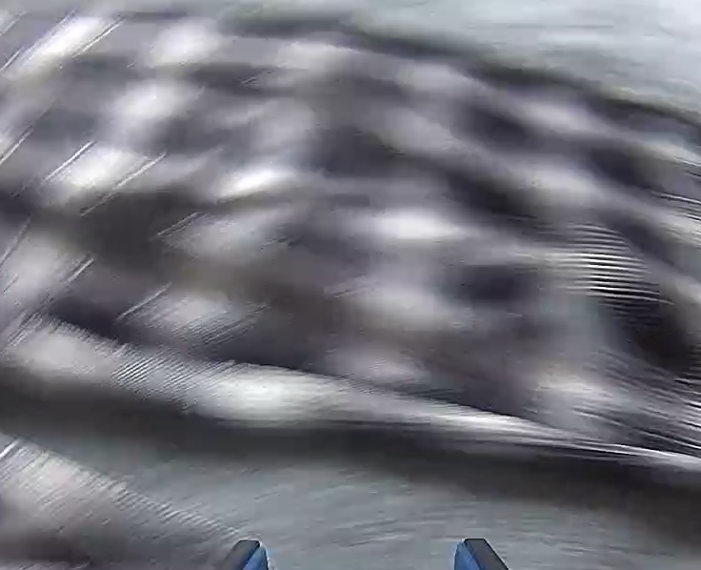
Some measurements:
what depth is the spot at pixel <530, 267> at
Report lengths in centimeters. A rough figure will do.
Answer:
Approximately 26 cm
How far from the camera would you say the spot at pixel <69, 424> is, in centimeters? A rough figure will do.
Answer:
Approximately 19 cm
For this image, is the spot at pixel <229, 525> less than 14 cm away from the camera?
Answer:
Nope
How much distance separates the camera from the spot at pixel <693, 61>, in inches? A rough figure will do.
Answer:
Approximately 17 in
